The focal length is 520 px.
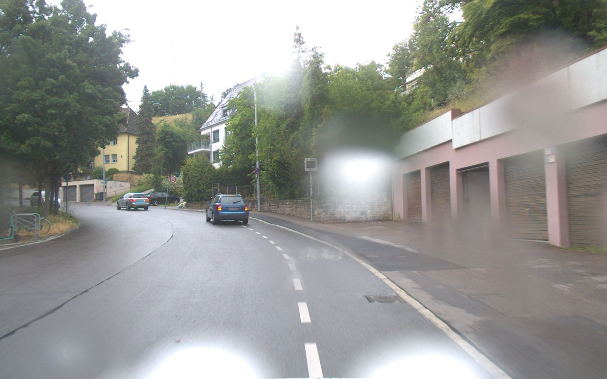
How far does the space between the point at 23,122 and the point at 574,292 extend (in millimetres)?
20759

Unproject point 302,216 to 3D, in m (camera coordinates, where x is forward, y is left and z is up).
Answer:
(28.97, 0.06, -1.42)

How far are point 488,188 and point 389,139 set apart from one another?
24.7 ft

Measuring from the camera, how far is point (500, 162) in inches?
624

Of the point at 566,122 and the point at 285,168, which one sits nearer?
the point at 566,122

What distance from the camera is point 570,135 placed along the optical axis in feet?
40.8

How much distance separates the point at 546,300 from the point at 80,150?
2627cm

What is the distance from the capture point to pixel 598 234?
11.9 metres

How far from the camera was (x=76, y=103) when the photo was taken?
22.3 m

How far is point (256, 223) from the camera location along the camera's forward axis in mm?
26163

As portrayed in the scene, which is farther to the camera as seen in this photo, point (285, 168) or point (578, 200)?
point (285, 168)

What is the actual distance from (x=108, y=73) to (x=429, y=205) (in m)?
15.9

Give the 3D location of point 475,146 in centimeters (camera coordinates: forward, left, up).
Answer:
(1742, -579, 138)

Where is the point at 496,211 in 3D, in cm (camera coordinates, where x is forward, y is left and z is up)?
(1605, -600, -67)

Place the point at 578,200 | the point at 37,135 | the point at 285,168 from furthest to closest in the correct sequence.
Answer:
the point at 285,168
the point at 37,135
the point at 578,200

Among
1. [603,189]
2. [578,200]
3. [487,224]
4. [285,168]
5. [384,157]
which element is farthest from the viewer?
[285,168]

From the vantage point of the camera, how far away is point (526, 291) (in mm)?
7695

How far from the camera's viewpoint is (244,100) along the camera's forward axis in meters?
46.9

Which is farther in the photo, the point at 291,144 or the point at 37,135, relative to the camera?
the point at 291,144

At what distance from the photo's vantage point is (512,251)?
40.3 feet

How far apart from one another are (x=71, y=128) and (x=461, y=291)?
24714 millimetres

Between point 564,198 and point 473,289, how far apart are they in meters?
6.35

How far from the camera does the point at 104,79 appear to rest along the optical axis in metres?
24.6
